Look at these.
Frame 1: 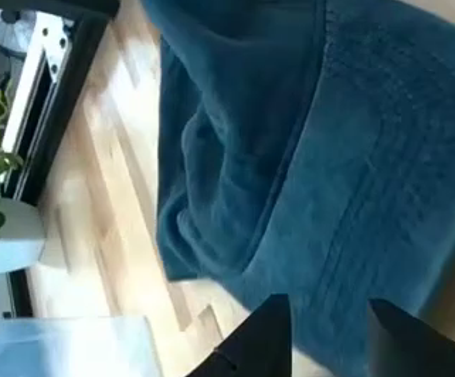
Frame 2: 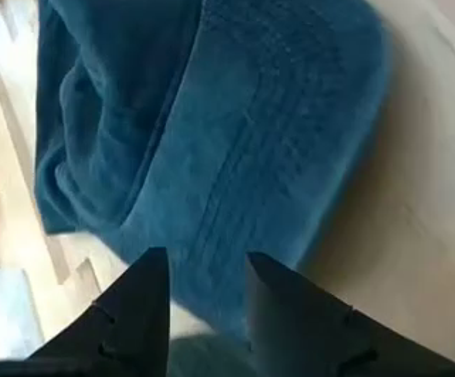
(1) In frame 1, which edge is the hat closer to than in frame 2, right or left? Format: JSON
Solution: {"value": "right"}
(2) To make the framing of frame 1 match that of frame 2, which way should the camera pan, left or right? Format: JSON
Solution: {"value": "right"}
